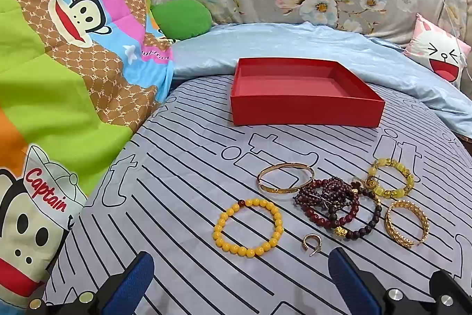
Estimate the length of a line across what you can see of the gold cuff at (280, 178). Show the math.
Physical span: about 6.6 cm
Opposite edges: (256, 178), (314, 178)
Span in pixels = 314 - 256 = 58 px
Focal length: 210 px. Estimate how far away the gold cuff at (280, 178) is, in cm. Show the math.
Distance = focal length * physical span / span in pixels = 210 * 6.6 / 58 = 23.9 cm
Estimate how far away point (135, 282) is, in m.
0.088
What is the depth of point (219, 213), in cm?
21.1
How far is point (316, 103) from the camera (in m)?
0.273
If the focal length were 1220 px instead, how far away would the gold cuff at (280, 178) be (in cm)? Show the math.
Distance = focal length * physical span / span in pixels = 1220 * 6.6 / 58 = 138.8 cm
